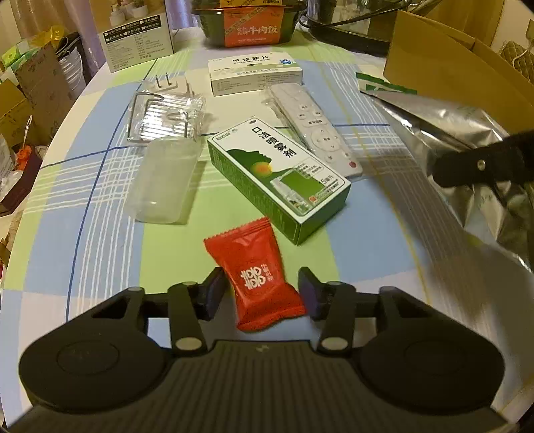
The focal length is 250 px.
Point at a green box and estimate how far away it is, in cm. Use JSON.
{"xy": [299, 194], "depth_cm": 17.0}
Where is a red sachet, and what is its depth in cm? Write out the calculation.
Location: (247, 251)
Endpoints: (235, 228), (273, 322)
Size in pixels = √((273 - 235)² + (322 - 228)²) = 101 px
Actual size ≈ 6.5 cm
Distance = focal length × actual size / size in pixels = 250 × 6.5 / 101 = 16.1 cm
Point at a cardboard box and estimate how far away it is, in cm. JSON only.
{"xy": [134, 35], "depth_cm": 31.7}
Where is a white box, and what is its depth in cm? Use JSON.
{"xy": [236, 74], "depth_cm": 27.8}
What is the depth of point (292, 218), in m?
0.16
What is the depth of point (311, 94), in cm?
29.3
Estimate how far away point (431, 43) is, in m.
0.20
